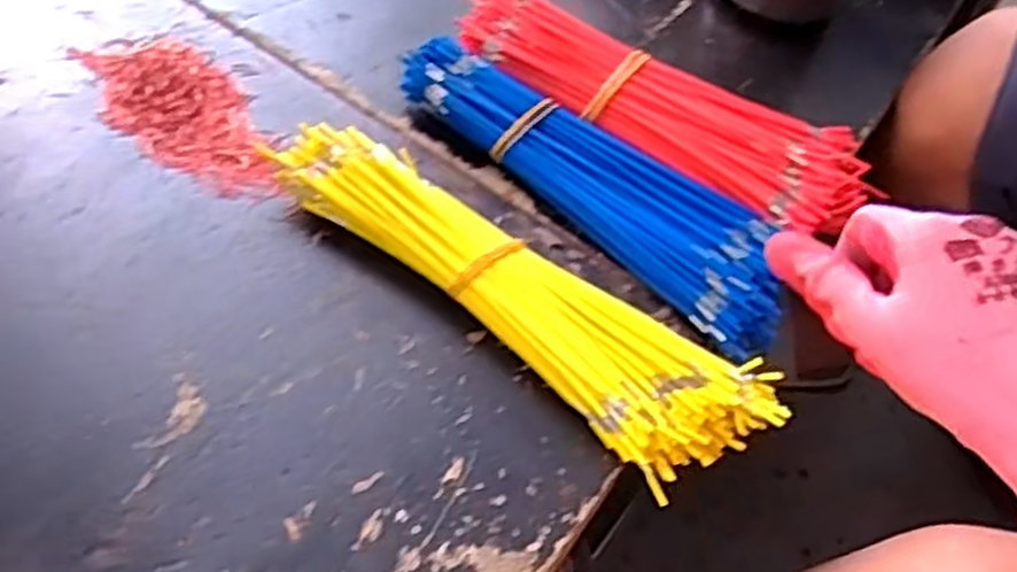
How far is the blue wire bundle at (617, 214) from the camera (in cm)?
47.2
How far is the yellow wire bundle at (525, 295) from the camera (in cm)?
41.8
